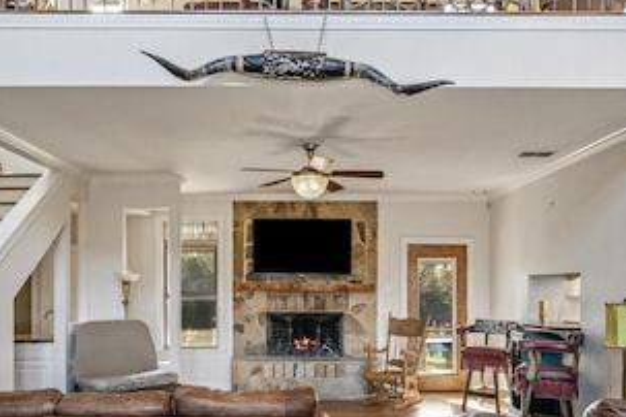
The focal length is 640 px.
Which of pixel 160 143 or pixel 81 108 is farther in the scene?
pixel 160 143

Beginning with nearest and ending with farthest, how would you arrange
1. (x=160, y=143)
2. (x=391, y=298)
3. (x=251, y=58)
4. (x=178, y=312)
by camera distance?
(x=251, y=58) < (x=160, y=143) < (x=178, y=312) < (x=391, y=298)

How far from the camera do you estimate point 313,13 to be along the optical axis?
3.90m

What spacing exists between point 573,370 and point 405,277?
318 cm

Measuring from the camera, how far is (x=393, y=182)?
734 cm

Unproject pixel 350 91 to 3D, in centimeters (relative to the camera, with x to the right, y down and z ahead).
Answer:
(22, -68, 399)

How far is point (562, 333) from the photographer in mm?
5529

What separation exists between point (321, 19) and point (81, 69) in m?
1.42

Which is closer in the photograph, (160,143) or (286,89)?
(286,89)

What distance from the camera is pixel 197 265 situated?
8.18 m

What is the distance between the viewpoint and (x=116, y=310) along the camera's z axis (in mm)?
6776

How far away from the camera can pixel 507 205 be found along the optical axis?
7.76 meters

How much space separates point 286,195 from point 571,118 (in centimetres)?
421

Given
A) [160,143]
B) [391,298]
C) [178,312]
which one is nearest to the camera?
[160,143]

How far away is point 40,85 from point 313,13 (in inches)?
64.8

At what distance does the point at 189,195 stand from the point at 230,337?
1881 mm

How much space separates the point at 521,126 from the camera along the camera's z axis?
4849 mm

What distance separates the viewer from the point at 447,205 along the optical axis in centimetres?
846

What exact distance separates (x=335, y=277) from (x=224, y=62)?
4.88m

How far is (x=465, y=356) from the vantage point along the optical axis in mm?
6356

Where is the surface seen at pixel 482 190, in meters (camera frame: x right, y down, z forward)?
(2.06, -0.18, 7.99)

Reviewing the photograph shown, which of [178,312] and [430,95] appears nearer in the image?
[430,95]

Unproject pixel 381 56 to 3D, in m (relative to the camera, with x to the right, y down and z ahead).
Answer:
(0.39, -0.86, 3.90)
